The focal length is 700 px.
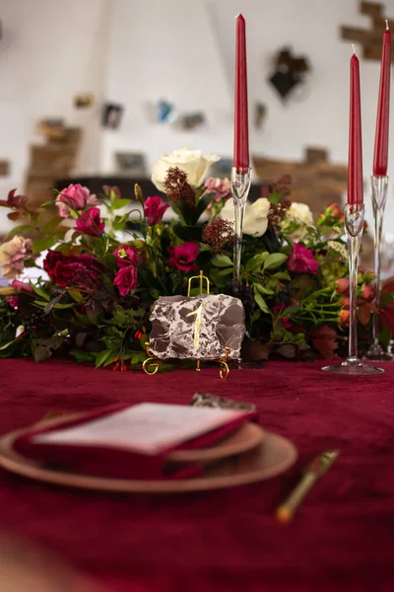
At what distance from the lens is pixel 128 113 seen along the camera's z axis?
421cm

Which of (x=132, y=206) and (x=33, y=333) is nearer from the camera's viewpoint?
(x=33, y=333)

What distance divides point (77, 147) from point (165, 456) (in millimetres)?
4021

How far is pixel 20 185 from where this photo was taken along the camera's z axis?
411 centimetres

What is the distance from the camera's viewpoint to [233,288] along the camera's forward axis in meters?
0.96

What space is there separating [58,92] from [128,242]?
342 cm

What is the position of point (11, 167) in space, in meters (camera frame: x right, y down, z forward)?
(-1.08, -0.75, 4.10)

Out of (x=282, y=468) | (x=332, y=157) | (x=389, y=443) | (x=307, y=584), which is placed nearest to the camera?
(x=307, y=584)

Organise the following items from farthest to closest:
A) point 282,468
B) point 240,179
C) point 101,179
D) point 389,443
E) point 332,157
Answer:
point 332,157
point 101,179
point 240,179
point 389,443
point 282,468

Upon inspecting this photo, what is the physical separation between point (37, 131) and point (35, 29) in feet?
1.94

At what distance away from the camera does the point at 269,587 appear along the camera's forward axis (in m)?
0.29

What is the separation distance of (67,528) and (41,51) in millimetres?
4167

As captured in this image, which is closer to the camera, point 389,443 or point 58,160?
point 389,443

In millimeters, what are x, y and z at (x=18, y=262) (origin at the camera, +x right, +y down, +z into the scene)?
(-276, -51, 1088)

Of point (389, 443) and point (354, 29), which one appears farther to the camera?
point (354, 29)

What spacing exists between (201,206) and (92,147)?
10.8ft

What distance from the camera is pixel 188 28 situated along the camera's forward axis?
170 inches

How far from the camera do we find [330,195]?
4.80 meters

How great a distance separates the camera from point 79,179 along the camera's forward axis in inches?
161

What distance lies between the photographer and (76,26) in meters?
4.18

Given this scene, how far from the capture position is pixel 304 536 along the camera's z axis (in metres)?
0.34

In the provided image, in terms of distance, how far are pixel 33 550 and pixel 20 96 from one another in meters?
4.08

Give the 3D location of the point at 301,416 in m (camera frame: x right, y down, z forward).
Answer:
(0.09, 0.11, 0.62)
